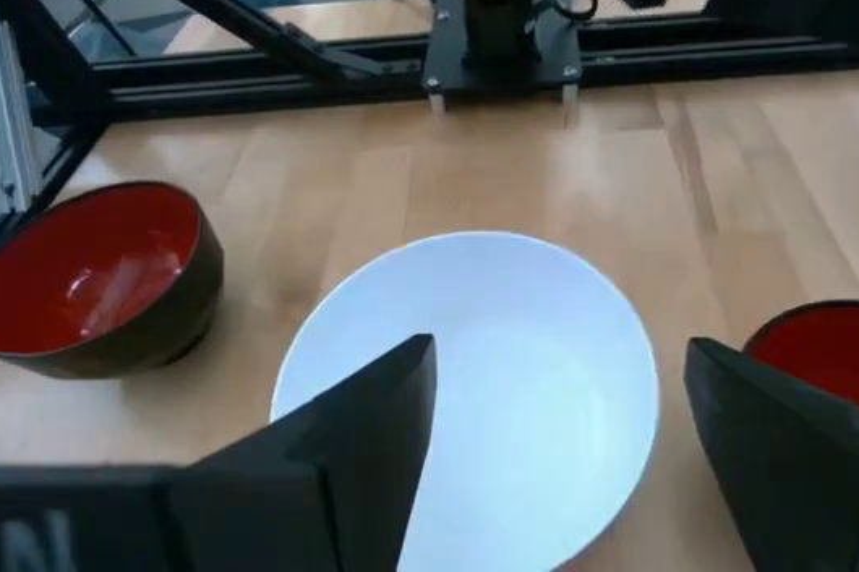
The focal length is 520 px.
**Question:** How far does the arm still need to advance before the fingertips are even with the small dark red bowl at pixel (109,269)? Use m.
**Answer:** 0.184

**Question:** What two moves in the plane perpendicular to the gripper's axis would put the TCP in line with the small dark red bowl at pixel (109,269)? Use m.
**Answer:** left 0.241 and down 0.043

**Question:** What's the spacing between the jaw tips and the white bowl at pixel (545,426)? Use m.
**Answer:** 0.163

